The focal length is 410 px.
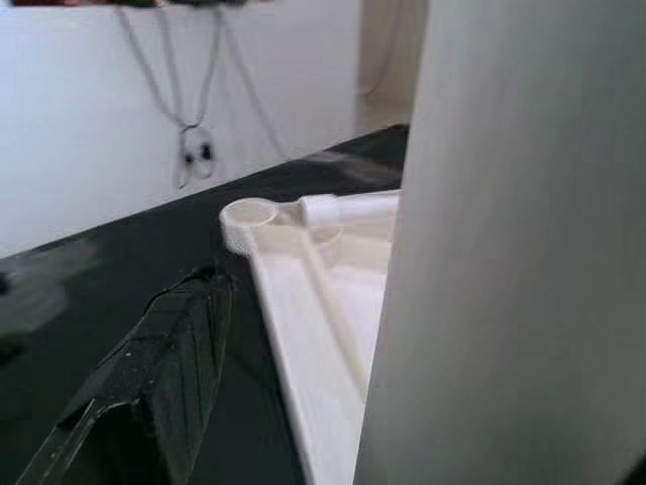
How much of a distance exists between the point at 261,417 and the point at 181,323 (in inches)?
8.28

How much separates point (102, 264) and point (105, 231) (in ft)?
0.193

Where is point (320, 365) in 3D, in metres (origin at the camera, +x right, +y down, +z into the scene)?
(-0.002, 0.087, 0.280)

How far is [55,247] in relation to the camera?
0.405 m

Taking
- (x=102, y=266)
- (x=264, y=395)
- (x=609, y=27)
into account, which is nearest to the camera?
(x=609, y=27)

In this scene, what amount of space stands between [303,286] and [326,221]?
0.260ft

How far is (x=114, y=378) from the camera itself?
0.207 ft

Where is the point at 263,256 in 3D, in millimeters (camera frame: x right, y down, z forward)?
(-53, 16, 363)

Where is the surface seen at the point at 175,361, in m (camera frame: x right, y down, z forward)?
(-0.025, 0.021, 0.068)

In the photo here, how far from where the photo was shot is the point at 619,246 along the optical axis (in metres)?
0.075

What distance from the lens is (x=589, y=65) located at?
75 millimetres

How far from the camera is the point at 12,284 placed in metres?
0.357

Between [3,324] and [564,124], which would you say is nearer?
[564,124]

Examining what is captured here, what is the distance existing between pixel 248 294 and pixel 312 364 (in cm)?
10.2

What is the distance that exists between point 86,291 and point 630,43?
1.285 ft

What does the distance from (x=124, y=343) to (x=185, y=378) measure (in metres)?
0.013

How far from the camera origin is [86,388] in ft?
0.207

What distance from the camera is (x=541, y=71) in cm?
7.9

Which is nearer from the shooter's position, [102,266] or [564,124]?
[564,124]

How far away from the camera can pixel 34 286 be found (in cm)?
35.6

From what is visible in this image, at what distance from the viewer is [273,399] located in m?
0.271

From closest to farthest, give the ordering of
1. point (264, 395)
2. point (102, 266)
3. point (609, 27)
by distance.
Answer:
point (609, 27) < point (264, 395) < point (102, 266)

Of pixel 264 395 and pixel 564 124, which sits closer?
pixel 564 124
